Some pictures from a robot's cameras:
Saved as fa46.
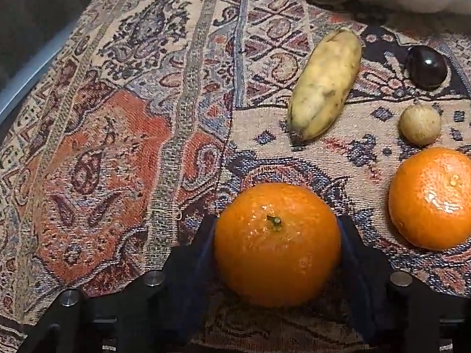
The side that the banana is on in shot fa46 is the right.
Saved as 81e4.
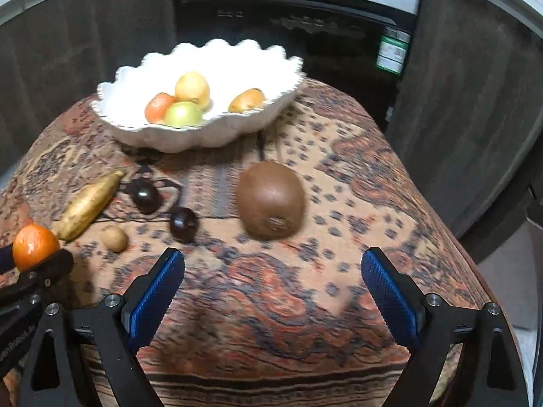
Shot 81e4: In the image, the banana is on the left.
